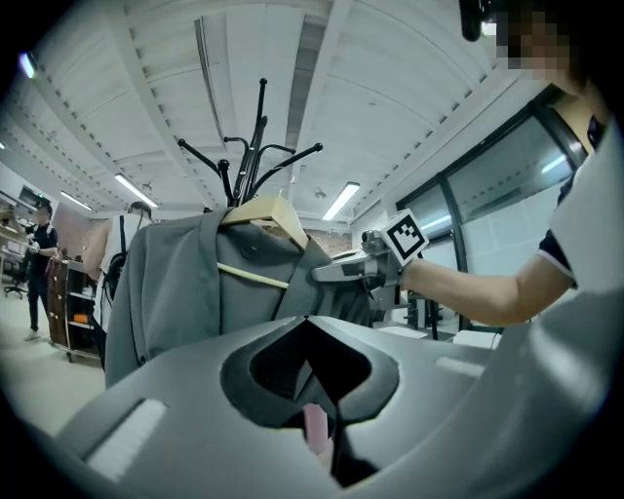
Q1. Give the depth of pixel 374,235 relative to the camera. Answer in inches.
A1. 9.8 inches

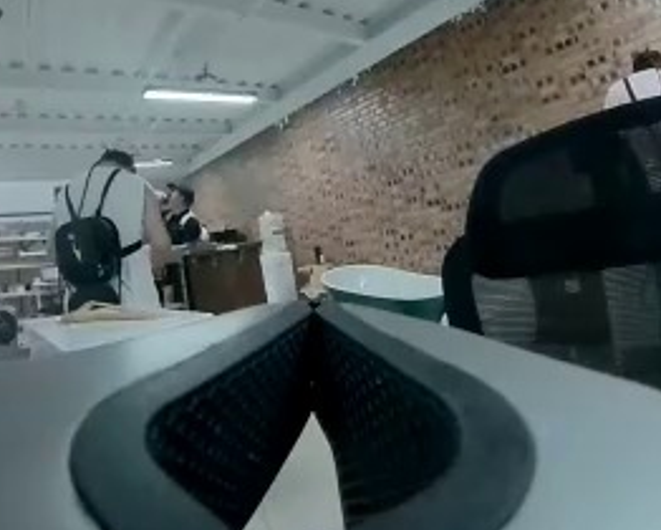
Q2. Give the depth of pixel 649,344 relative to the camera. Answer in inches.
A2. 14.7 inches

